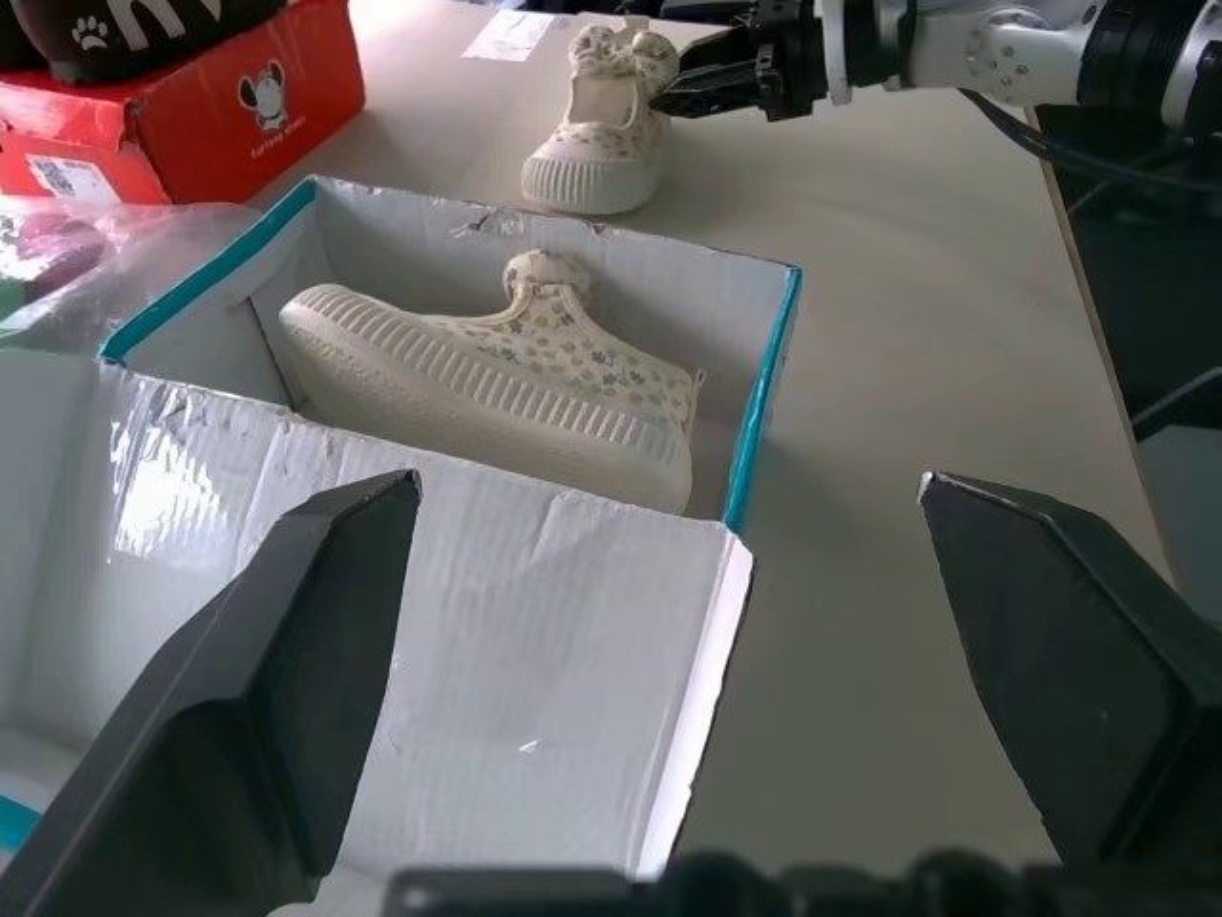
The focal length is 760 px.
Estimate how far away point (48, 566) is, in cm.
23.3
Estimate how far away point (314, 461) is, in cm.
20.6
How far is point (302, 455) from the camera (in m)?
0.206
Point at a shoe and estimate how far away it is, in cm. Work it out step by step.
Position in the image: (527, 390)
Opposite edges: (293, 301), (694, 406)
Apparent size = √((694 − 293)² + (406 − 301)²) = 415 px
Real size ≈ 15.1 cm
Distance = focal length × real size / apparent size = 760 × 15.1 / 415 = 27.7 cm
